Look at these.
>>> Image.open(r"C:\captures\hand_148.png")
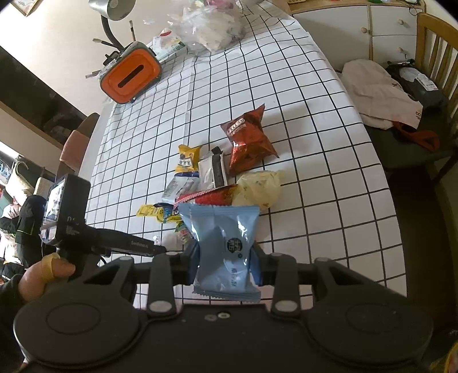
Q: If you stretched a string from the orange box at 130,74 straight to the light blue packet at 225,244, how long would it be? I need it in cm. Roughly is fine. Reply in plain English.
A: Measured in 3D, the distance from the orange box at 130,74 to the light blue packet at 225,244 is 63 centimetres.
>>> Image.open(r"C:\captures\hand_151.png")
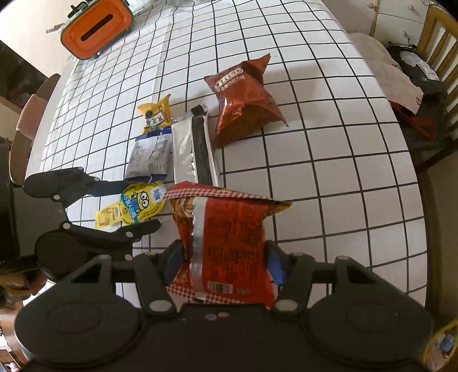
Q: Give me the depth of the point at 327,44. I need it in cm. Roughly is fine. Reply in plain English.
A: The image puts the point at 327,44 at a depth of 23 centimetres.
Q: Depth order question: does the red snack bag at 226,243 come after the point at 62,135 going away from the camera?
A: no
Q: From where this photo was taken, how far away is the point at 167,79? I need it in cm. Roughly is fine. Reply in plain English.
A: Relative to the camera, the point at 167,79 sits at a depth of 30 centimetres.
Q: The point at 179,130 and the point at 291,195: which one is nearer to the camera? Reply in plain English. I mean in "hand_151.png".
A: Checking the point at 179,130 against the point at 291,195, the one with less depth is the point at 291,195.
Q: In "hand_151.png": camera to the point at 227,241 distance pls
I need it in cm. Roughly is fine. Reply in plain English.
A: Measured from the camera, the point at 227,241 is 13 centimetres away.
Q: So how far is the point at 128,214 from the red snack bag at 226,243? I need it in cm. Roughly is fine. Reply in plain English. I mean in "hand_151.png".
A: The Euclidean distance from the point at 128,214 to the red snack bag at 226,243 measures 16 centimetres.
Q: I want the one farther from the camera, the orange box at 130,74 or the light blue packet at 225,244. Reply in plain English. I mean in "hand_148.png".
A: Checking the orange box at 130,74 against the light blue packet at 225,244, the farther from the camera turns out to be the orange box.
